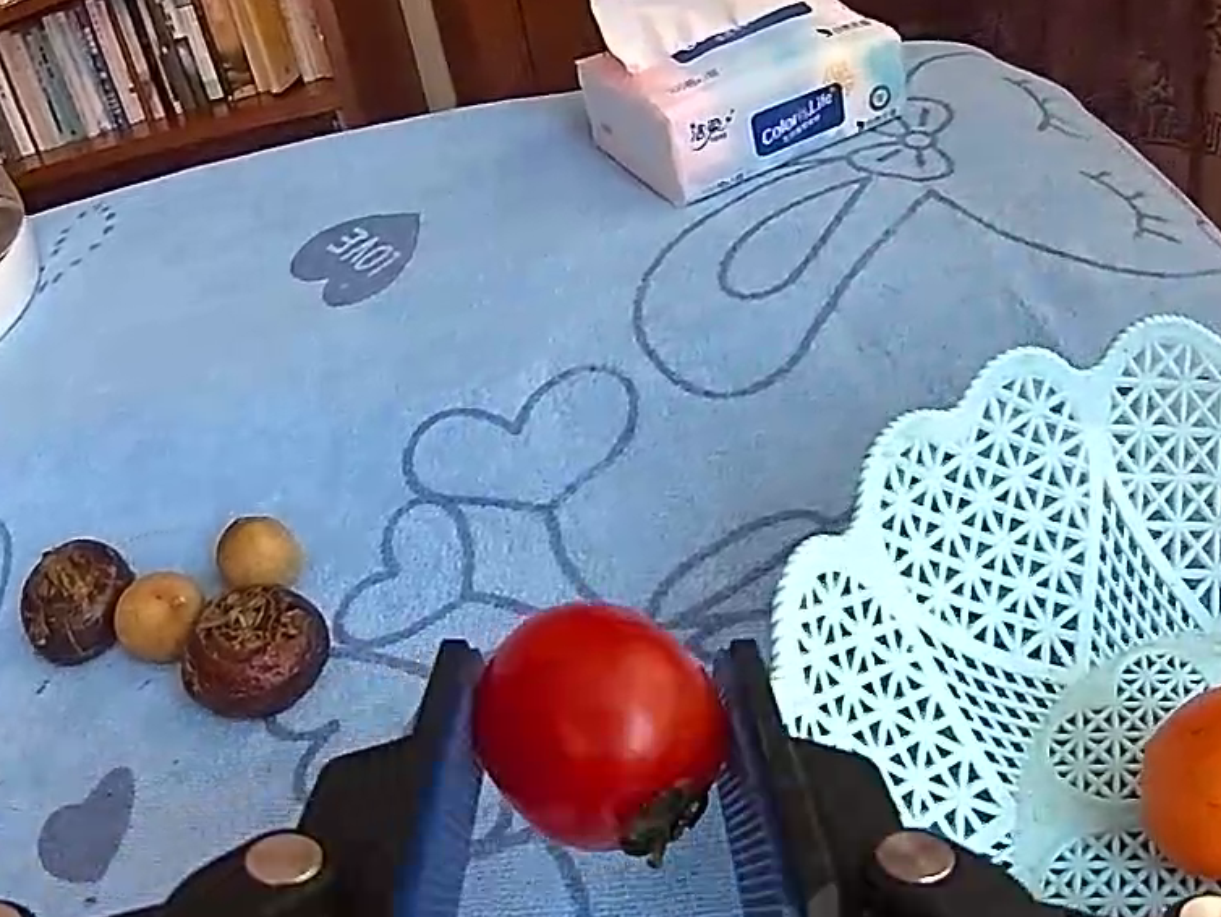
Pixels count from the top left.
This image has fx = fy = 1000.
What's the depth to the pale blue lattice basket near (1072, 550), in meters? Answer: Looks like 0.223 m.
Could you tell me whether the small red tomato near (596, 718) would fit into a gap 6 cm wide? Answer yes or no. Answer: yes
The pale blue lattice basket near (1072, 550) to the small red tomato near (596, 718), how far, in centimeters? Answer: Best guess: 16.9 cm.
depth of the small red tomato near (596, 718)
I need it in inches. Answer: It's 4.0 in away.
